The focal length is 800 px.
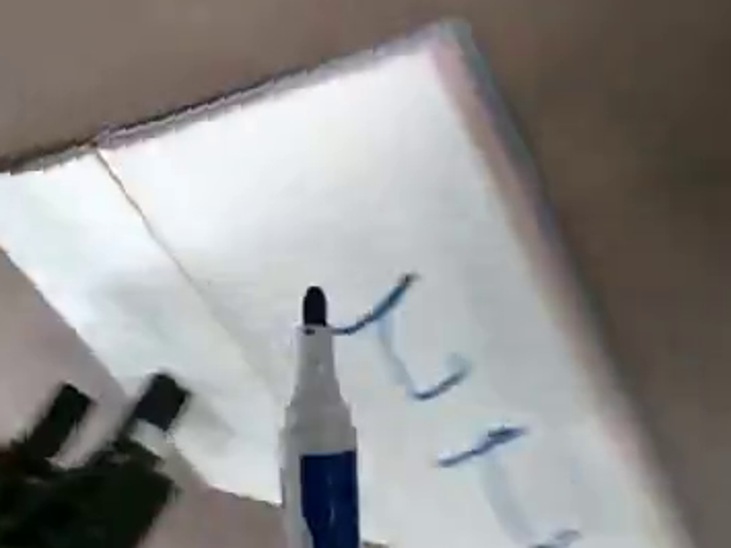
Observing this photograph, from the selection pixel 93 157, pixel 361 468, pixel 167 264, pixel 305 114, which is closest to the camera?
pixel 305 114

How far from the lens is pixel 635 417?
21.1cm

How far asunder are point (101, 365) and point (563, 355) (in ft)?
0.99

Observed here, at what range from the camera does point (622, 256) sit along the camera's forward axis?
0.586 feet

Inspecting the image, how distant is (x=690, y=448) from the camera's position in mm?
207

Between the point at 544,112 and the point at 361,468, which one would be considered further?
the point at 361,468

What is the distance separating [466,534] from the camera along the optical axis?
292 millimetres

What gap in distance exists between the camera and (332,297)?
239mm

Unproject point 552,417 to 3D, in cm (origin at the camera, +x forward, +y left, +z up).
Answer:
(22.0, -5.2, -4.0)

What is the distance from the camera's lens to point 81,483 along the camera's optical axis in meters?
0.33

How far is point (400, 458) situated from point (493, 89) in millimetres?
155

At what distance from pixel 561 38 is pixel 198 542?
54.3cm

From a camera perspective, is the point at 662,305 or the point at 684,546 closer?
the point at 662,305

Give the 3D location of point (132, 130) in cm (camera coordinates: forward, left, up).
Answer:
(24.6, 7.0, 4.2)

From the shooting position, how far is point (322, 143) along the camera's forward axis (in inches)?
7.78

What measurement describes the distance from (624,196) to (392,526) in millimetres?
200

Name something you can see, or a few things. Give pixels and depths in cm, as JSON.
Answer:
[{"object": "marker", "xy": [311, 456], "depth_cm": 13.6}]

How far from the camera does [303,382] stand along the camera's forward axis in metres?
0.14
